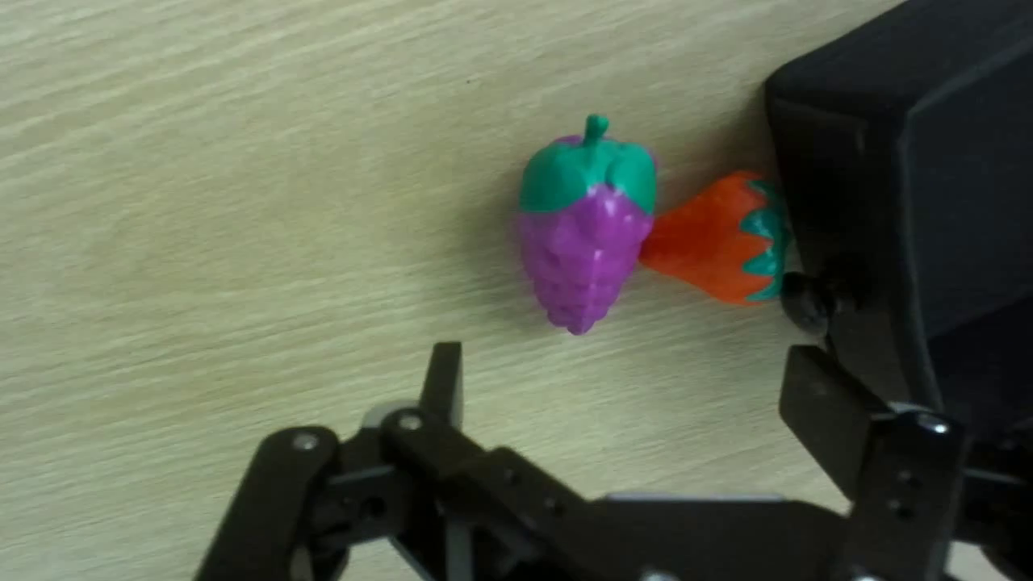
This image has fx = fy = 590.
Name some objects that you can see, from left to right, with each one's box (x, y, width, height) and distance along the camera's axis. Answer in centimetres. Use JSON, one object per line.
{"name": "purple toy grapes", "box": [519, 184, 134, 151], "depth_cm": 18.2}
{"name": "orange toy carrot", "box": [639, 171, 150, 133], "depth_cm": 18.9}

